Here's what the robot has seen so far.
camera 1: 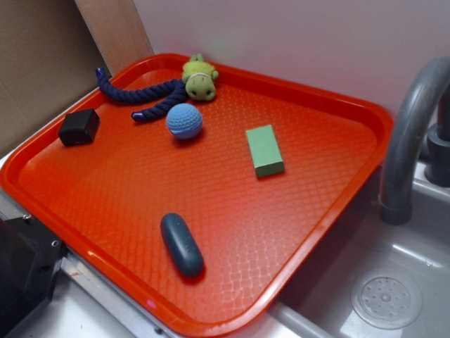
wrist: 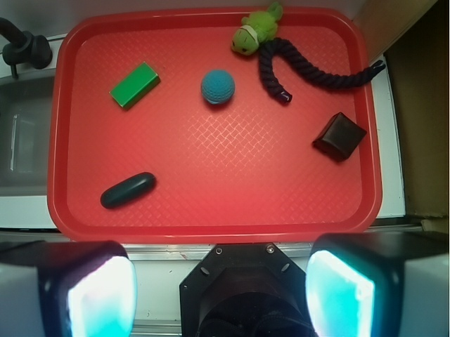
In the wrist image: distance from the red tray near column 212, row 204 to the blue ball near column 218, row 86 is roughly 14 cm
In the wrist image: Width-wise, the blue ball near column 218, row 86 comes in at 4 cm.
